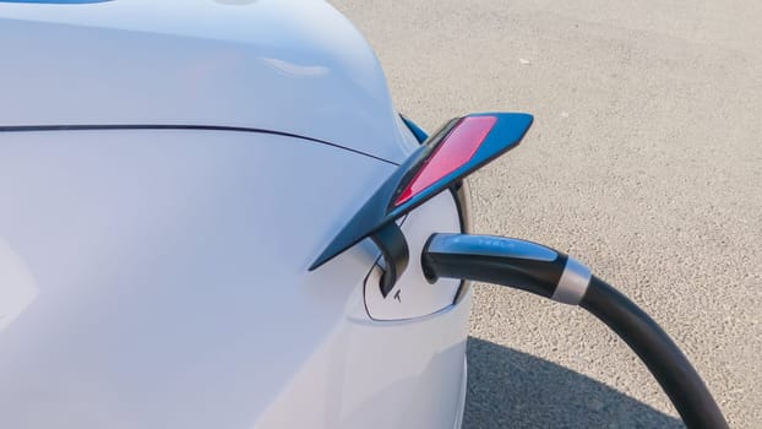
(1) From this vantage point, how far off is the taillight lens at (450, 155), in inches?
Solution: 40.6 inches
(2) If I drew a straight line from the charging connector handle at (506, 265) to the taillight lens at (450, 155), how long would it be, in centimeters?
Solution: 10.4 centimeters
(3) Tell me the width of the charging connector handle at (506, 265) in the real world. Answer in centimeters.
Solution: 3.9 centimeters
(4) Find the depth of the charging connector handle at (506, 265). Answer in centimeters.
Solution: 103.5 centimeters
